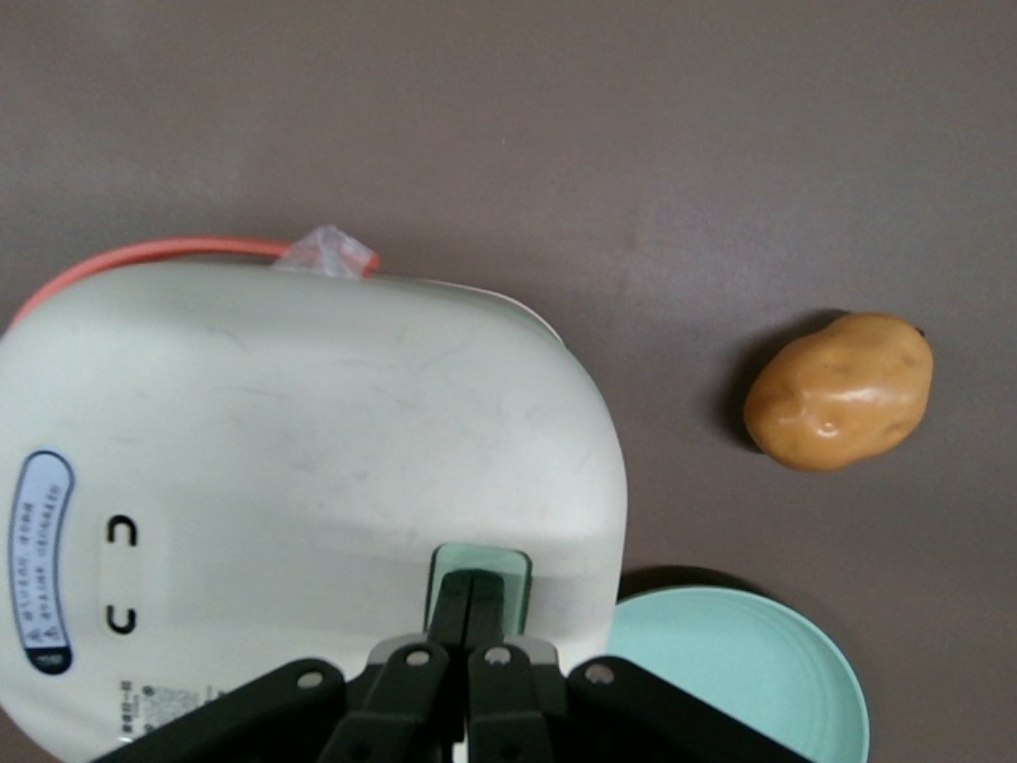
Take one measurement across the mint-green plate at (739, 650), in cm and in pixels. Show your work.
Real size ≈ 14.9 cm
Edges: (636, 597), (866, 719)
Size in the image = √((866 − 636)² + (719 − 597)²) = 260 px
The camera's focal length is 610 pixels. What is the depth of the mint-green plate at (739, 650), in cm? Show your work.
Depth = focal length × real size ÷ size in the image = 610 × 14.9 ÷ 260 = 35.0 cm
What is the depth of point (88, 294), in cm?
15.6
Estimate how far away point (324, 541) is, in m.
0.15
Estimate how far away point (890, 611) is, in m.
0.35
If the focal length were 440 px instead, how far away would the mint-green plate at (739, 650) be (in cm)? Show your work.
Depth = focal length × real size ÷ size in the image = 440 × 14.9 ÷ 260 = 25.2 cm
